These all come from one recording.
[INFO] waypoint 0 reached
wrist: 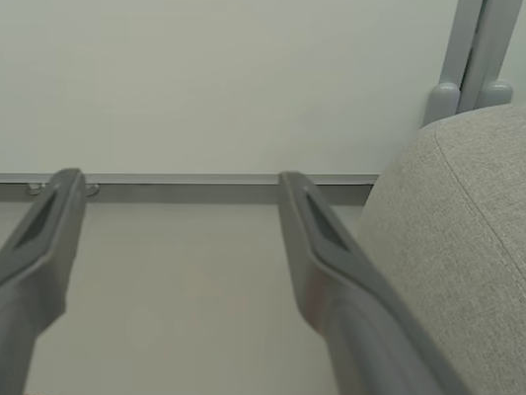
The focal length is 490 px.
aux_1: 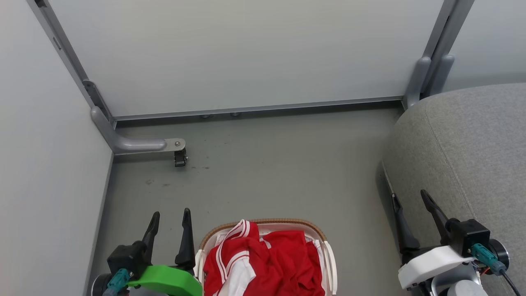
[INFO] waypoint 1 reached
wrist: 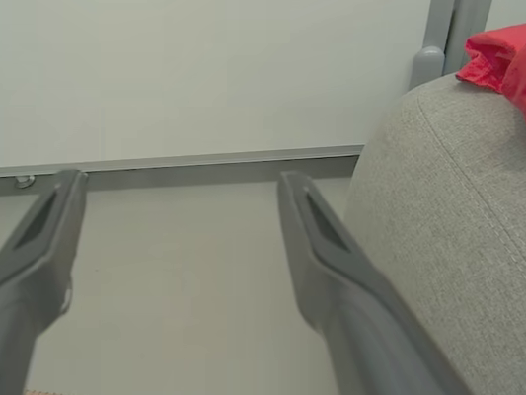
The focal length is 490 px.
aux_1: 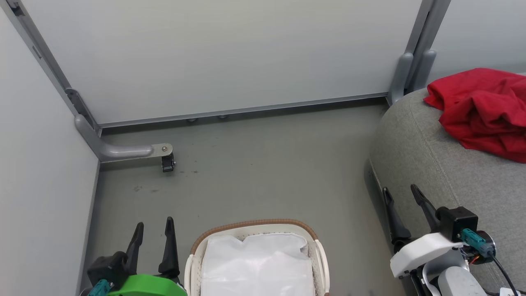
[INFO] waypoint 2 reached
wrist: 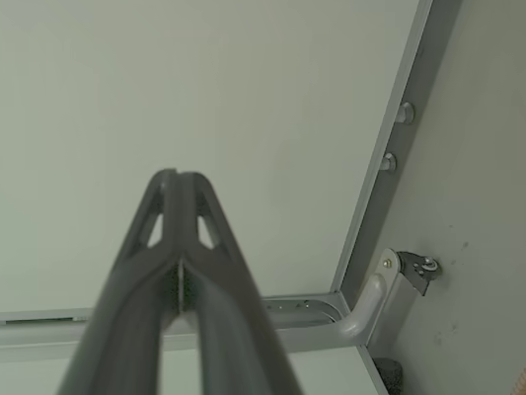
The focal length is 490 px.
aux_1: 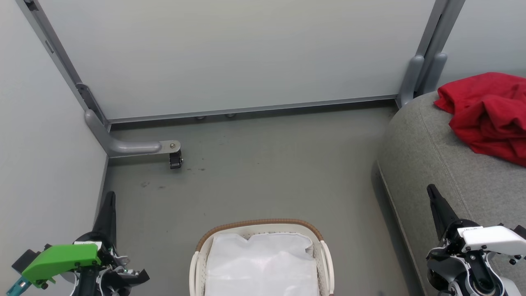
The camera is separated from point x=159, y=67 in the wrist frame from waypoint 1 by 0.67 m.
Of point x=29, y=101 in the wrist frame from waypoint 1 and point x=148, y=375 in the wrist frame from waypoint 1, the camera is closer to point x=148, y=375 in the wrist frame from waypoint 1.
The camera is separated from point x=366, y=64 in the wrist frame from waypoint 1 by 0.71 m.
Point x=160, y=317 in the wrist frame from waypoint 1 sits 0.64 m from the camera.
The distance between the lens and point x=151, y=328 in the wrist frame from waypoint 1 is 0.63 m.
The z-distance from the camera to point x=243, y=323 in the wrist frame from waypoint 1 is 0.64 m.
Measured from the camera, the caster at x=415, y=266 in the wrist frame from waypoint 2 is 0.82 m away.
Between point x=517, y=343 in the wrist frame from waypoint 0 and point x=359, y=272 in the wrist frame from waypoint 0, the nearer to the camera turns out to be point x=359, y=272 in the wrist frame from waypoint 0.
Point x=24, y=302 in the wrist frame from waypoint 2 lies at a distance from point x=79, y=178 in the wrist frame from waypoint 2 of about 0.31 m.
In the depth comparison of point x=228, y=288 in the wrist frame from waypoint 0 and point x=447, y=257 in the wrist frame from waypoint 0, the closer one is point x=447, y=257 in the wrist frame from waypoint 0.
